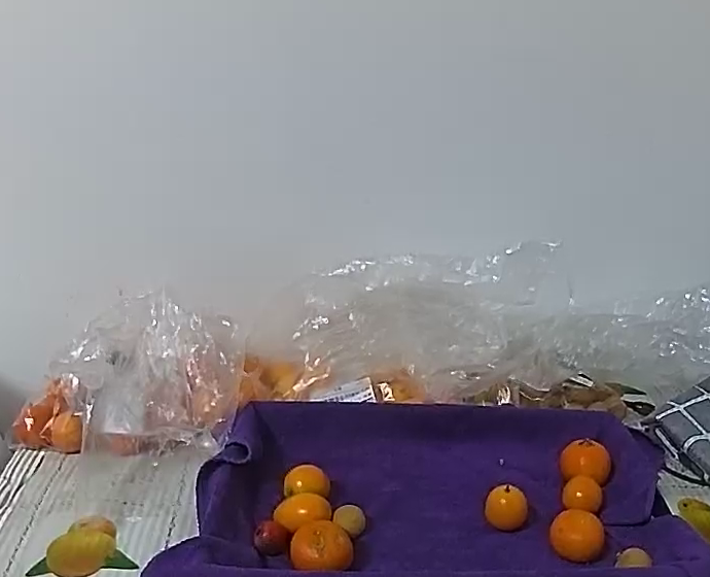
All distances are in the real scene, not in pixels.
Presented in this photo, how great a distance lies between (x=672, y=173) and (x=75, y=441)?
2.101ft

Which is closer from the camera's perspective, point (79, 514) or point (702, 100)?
point (79, 514)

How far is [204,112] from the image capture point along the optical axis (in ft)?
1.907

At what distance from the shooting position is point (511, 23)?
0.560m

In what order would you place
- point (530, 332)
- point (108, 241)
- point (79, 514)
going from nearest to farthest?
point (79, 514), point (530, 332), point (108, 241)

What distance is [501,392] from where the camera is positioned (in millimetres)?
555

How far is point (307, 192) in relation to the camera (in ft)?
1.993

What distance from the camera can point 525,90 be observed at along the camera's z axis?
58.0 centimetres

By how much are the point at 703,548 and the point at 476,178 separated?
393mm

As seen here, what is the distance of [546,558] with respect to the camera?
393mm

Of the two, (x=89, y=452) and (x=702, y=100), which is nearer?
(x=89, y=452)

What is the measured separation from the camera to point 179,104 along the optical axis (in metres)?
0.577

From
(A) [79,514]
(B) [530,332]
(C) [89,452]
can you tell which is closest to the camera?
(A) [79,514]

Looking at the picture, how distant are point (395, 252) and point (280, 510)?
298mm

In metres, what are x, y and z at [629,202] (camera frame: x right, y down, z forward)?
(0.277, -0.102, 0.613)

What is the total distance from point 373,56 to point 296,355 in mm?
287

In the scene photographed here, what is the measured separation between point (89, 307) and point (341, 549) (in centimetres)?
40.9

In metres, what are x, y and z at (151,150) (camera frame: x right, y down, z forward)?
(-0.196, -0.142, 0.591)

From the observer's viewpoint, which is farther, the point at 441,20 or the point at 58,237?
the point at 58,237

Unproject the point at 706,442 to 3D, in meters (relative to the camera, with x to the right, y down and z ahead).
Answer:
(0.308, 0.121, 0.482)

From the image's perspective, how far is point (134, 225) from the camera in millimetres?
613

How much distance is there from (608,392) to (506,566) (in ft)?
0.844

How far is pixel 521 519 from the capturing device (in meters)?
0.418
